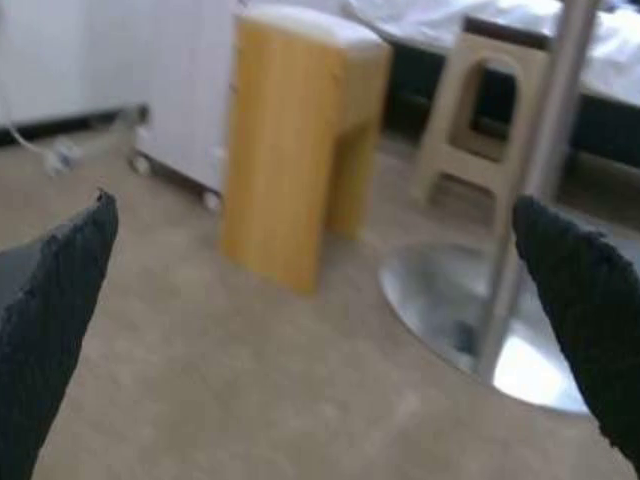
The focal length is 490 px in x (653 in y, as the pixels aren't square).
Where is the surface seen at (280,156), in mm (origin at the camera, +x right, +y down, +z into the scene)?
(-84, -131, 990)

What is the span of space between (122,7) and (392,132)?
133.8 centimetres

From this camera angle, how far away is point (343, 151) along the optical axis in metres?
1.256

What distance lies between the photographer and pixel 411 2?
2110 millimetres

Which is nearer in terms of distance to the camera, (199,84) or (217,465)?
(217,465)

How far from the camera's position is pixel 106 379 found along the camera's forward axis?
726mm

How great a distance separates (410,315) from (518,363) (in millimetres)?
216

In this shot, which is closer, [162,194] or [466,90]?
[162,194]

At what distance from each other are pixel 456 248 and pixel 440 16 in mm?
997

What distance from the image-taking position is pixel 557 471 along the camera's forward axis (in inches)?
31.30

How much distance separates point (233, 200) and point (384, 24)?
1.378 meters

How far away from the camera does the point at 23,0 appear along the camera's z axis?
126.9 cm

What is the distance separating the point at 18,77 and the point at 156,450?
109.0 centimetres

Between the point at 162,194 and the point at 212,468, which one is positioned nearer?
the point at 212,468

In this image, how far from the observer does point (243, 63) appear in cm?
98.0

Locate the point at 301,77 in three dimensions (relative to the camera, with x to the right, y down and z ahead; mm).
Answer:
(-38, -240, 937)

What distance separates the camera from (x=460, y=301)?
44.86 inches

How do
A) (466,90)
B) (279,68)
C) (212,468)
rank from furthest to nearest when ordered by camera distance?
(466,90) > (279,68) > (212,468)

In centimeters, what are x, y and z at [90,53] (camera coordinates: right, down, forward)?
(-75.9, -46.3, 151.2)

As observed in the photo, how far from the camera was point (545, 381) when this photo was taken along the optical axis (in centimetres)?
96.3

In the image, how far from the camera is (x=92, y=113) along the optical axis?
158.5cm

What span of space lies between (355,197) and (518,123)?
610 millimetres

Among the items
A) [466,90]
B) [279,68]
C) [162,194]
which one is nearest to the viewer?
[279,68]
